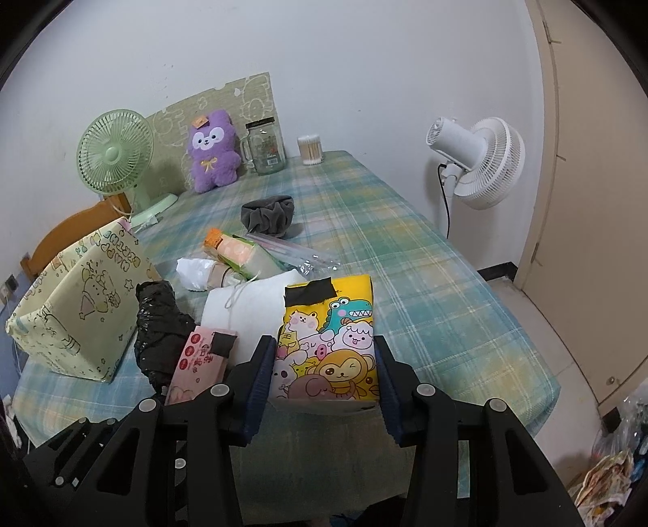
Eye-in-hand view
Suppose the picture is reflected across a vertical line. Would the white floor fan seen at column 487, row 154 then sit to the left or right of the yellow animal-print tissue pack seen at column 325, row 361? Left.
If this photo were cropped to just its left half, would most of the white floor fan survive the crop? No.
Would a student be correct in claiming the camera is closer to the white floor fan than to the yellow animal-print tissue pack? No.
